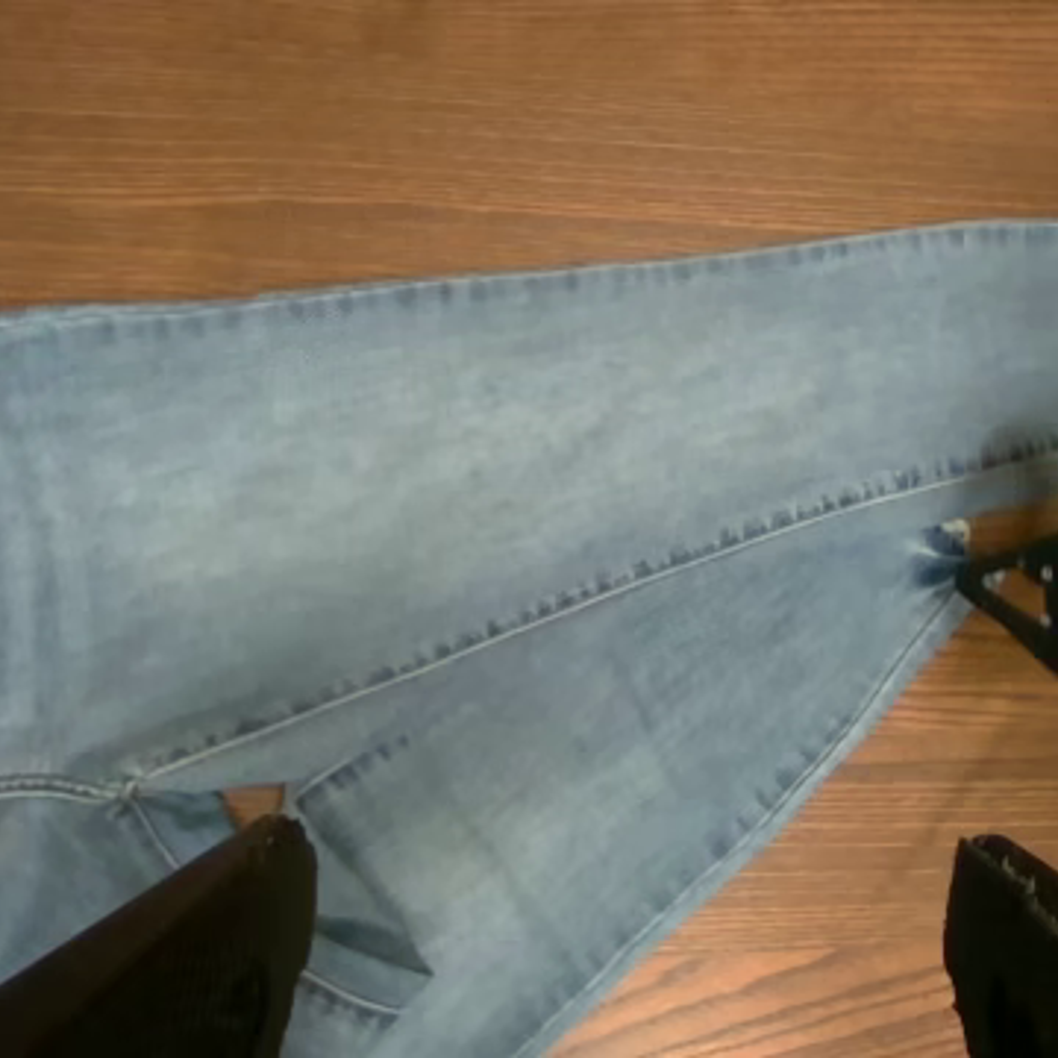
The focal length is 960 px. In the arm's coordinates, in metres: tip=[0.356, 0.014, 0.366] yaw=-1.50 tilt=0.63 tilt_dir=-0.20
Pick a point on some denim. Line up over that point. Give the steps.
Denim: pixel (462, 553)
Spot straight below the gripper: (484, 712)
Error right in the picture ~ -0.013 m
Error up in the picture ~ 0.076 m
Picture right, in the arm's axes = (cos(yaw), sin(yaw)) = (cos(-1.50), sin(-1.50)) = (0.071, -0.997)
Picture up, in the arm's axes = (-sin(yaw), cos(yaw)) = (0.997, 0.071)
Move = error right * picture right + error up * picture up = -0.013 * (0.071, -0.997) + 0.076 * (0.997, 0.071) = (0.075, 0.018) m
Goal = tip + move = (0.356, 0.014) + (0.075, 0.018) = (0.431, 0.032) m
Length of the move = sqrt(0.075**2 + 0.018**2) = 0.077 m
Lined up before moving (within 0.02 m)? 0.077 >= 0.02, so no
